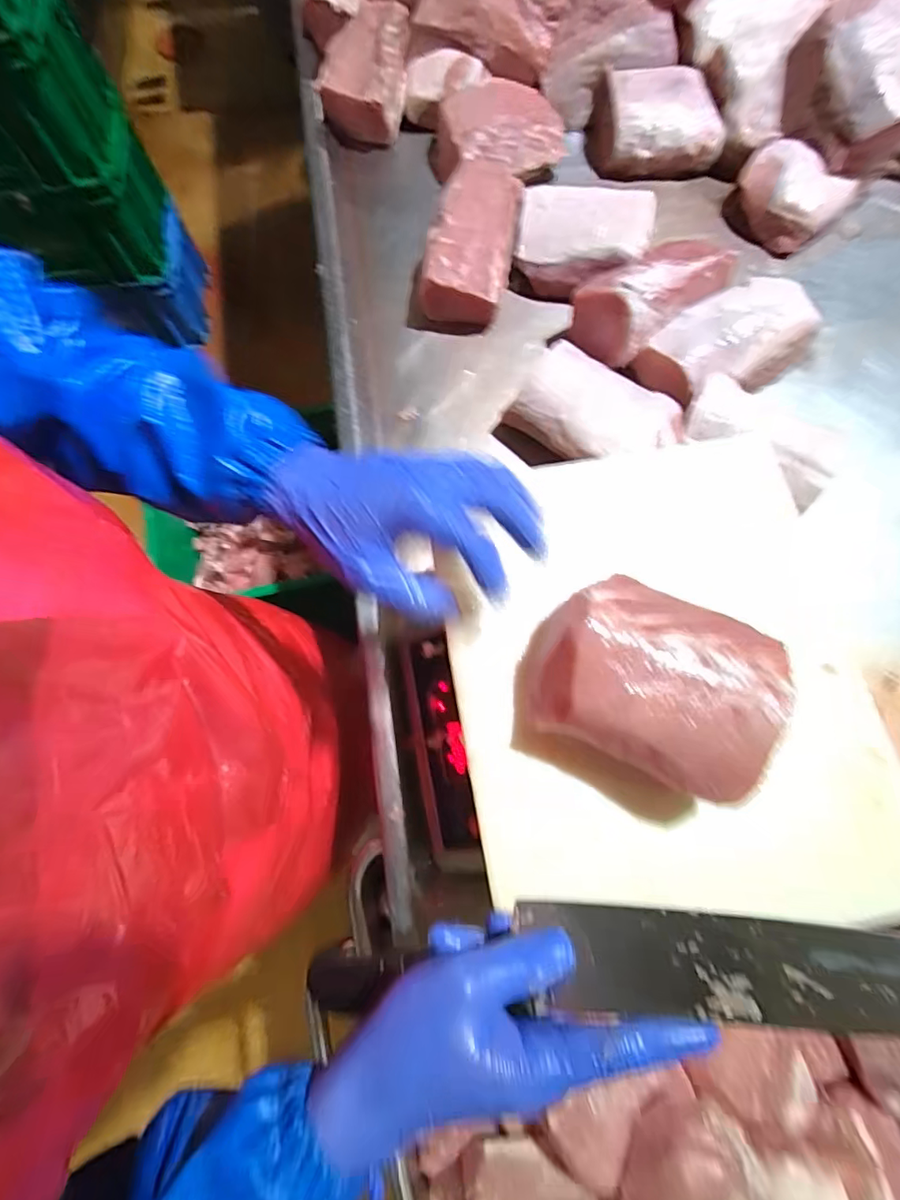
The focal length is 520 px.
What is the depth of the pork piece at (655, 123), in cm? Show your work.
Endpoints: (586, 131), (726, 132)
Actual span: about 18.6 cm
Span in the image = sqrt((726 - 586)^2 + (132 - 131)^2) = 140 px
Depth = focal length * actual span / span in the image = 520 * 18.6 / 140 = 69.1 cm
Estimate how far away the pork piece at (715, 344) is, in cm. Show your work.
Endpoints: (640, 384), (811, 300)
Actual span: about 21.5 cm
Span in the image = sqrt((811 - 640)^2 + (384 - 300)^2) = 191 px
Depth = focal length * actual span / span in the image = 520 * 21.5 / 191 = 58.5 cm
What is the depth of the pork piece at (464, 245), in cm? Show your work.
Endpoints: (481, 160), (453, 325)
Actual span: about 20.7 cm
Span in the image = sqrt((481 - 453)^2 + (325 - 160)^2) = 167 px
Depth = focal length * actual span / span in the image = 520 * 20.7 / 167 = 64.5 cm
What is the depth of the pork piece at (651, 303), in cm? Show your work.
Endpoints: (577, 348), (709, 242)
Actual span: about 19.4 cm
Span in the image = sqrt((709 - 577)^2 + (348 - 242)^2) = 169 px
Depth = focal length * actual span / span in the image = 520 * 19.4 / 169 = 59.7 cm
